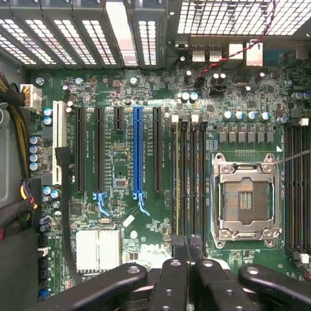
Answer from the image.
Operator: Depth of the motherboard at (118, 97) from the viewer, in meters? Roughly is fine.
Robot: Approx. 0.28 meters.
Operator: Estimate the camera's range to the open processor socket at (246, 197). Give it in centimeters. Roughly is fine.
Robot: Approx. 27 centimeters.
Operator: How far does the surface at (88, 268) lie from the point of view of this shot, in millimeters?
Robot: Approx. 265 millimeters.
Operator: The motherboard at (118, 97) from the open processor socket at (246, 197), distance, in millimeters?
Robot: Approx. 176 millimeters.
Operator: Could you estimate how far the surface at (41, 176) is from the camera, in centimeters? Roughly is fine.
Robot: Approx. 28 centimeters.
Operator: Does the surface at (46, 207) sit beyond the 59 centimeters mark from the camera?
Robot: No.
